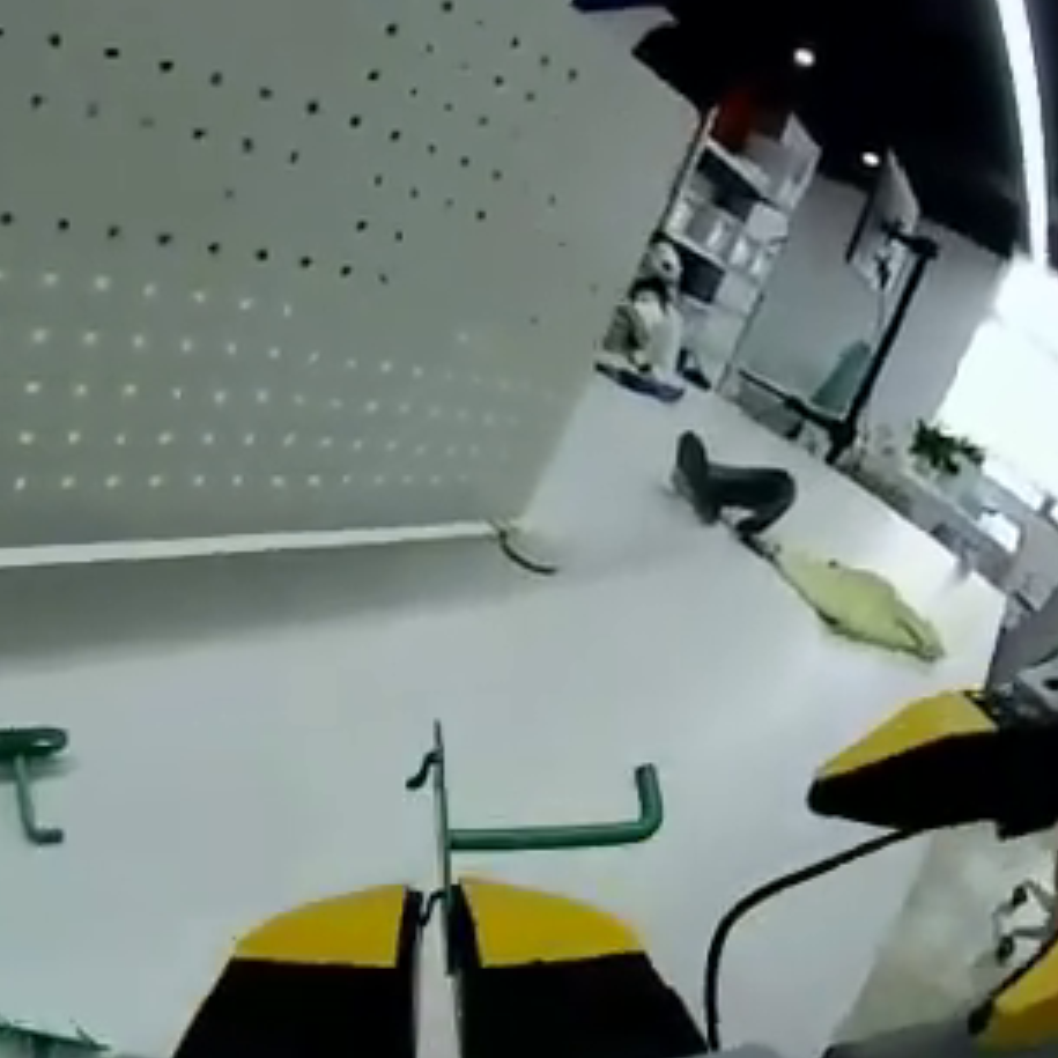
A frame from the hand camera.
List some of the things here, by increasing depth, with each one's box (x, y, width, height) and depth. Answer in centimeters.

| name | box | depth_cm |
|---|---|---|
| yellow-green cloth | [756, 538, 188, 125] | 77.6 |
| green potted plant | [909, 420, 76, 66] | 317.4 |

